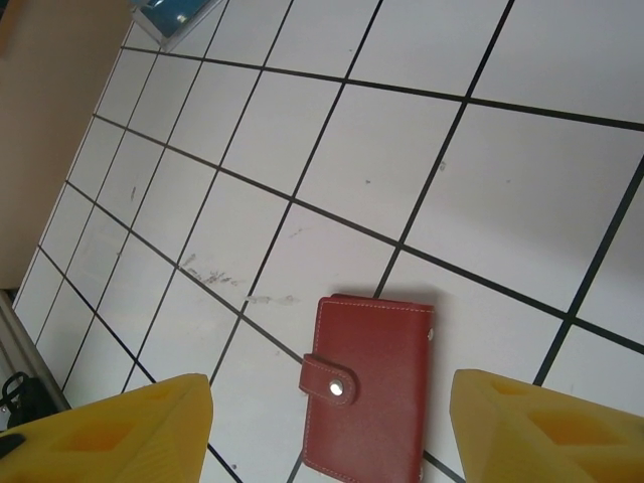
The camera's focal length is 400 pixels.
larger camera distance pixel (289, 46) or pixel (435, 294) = Pixel (289, 46)
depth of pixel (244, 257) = 33 cm
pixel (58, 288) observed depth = 50 cm
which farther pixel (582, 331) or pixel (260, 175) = Pixel (260, 175)
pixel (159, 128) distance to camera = 44 cm
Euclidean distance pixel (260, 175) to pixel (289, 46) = 12 cm
